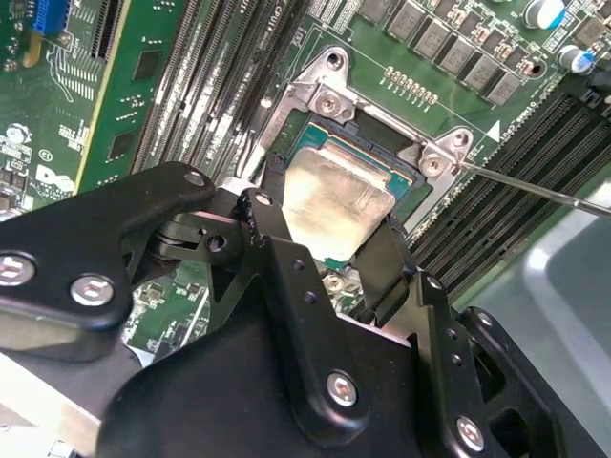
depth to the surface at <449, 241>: 16.8 cm
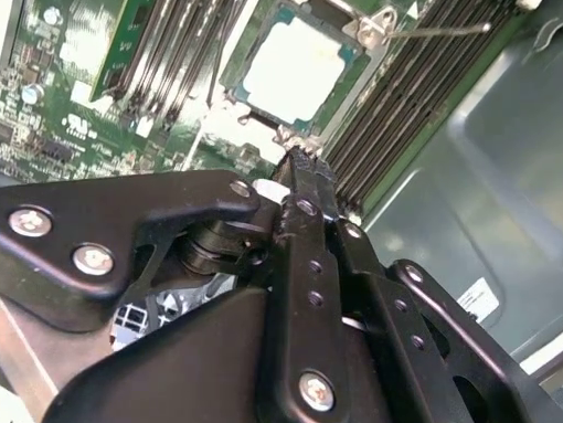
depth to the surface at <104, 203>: 8.2 cm
